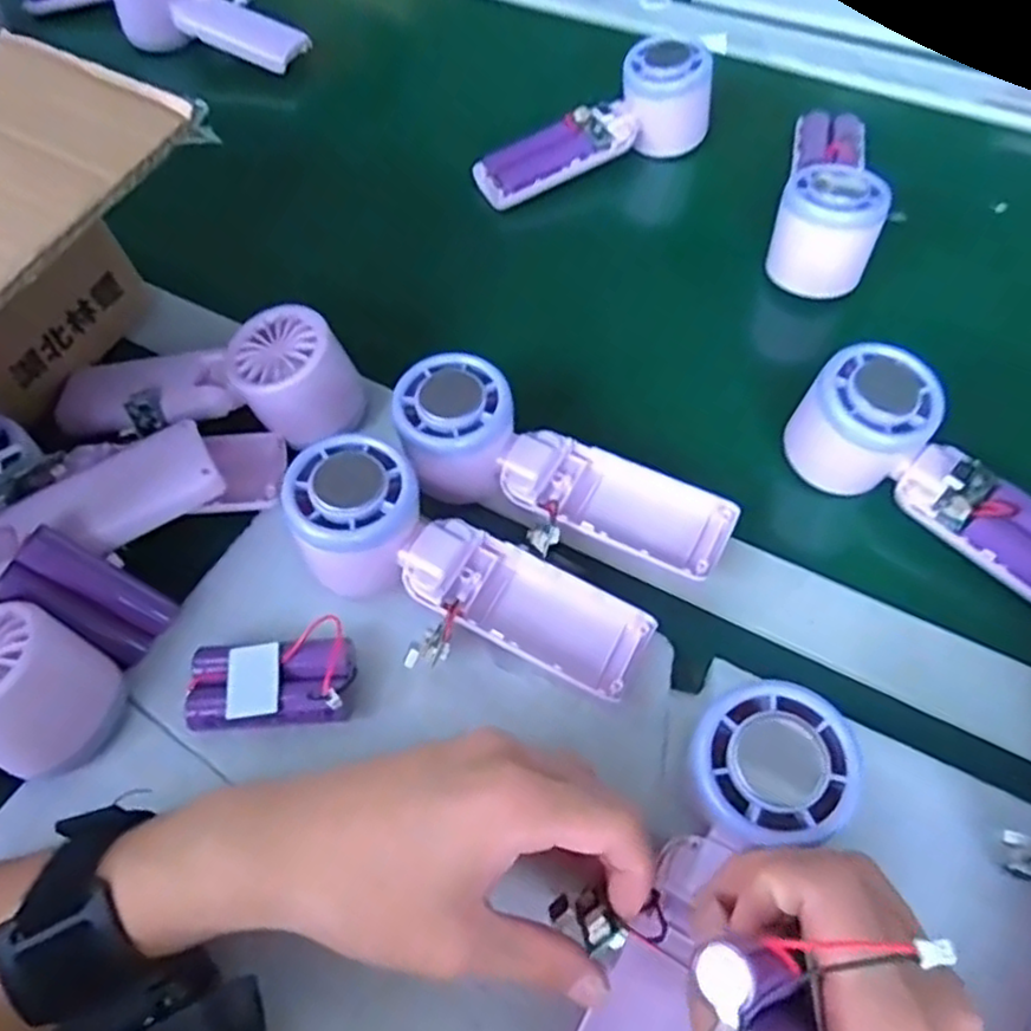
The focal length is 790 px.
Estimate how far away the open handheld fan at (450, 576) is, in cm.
34.3
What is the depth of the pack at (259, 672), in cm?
33.4
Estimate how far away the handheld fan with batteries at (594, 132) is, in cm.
51.9
